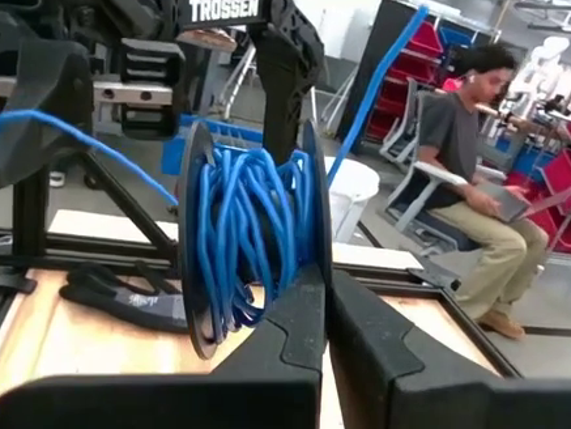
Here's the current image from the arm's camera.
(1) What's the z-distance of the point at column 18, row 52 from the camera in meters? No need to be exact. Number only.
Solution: 0.2
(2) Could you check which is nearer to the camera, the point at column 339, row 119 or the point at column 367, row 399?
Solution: point at column 367, row 399
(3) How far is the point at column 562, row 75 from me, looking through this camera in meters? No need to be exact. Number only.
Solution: 3.2
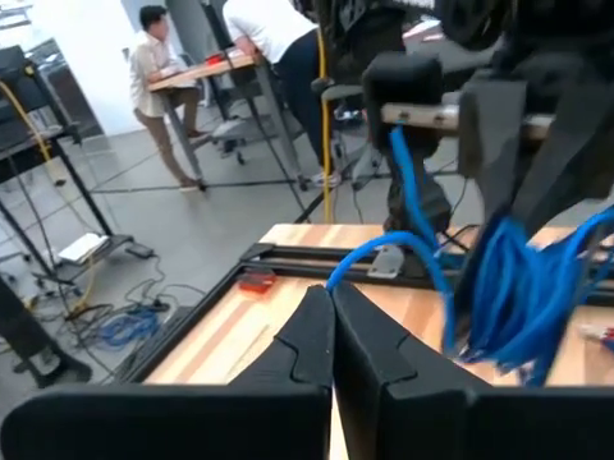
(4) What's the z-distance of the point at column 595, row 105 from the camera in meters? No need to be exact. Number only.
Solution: 0.2
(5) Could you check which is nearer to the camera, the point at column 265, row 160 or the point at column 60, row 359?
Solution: point at column 60, row 359
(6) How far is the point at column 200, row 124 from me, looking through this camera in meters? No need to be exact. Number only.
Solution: 3.6
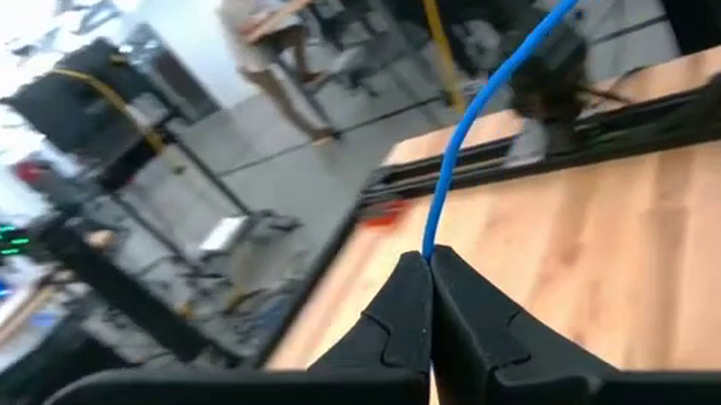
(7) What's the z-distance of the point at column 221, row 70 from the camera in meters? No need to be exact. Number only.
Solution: 5.4
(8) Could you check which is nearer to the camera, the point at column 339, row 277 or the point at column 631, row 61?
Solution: point at column 339, row 277
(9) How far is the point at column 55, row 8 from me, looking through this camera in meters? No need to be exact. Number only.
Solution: 4.6
